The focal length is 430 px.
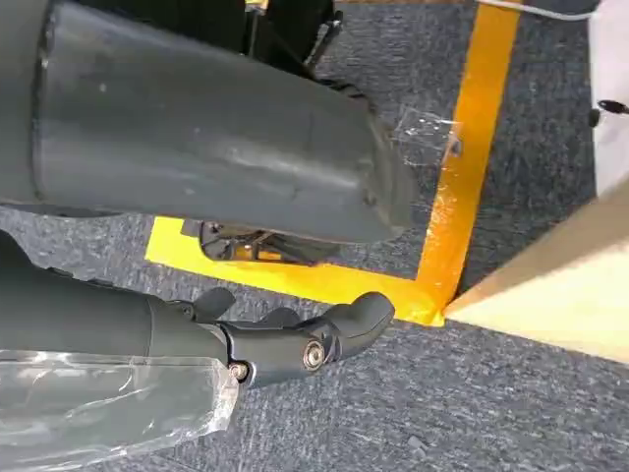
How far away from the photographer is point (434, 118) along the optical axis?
0.66m

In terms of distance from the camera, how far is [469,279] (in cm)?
61.4

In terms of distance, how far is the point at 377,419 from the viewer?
601mm

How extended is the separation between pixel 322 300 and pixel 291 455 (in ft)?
0.76

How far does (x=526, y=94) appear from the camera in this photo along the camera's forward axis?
63.2 cm

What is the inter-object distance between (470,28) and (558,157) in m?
0.24

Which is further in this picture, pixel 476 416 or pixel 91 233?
pixel 91 233

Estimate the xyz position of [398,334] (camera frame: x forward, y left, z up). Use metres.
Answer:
(0.615, -0.117, -0.140)

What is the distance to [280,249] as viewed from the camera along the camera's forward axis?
0.64 meters

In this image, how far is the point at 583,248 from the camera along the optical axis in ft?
0.31

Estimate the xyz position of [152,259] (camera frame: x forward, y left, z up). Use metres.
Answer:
(0.733, 0.288, -0.041)

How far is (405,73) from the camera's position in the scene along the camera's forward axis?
2.232 feet

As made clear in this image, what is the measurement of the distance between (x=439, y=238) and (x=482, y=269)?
7.1cm

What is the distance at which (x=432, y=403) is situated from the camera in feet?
1.94

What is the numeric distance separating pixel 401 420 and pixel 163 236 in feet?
1.58

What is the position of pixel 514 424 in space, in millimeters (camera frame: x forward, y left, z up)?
(566, -255, -243)

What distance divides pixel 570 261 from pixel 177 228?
695 mm

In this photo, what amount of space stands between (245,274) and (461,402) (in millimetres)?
363

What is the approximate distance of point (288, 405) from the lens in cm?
63.1
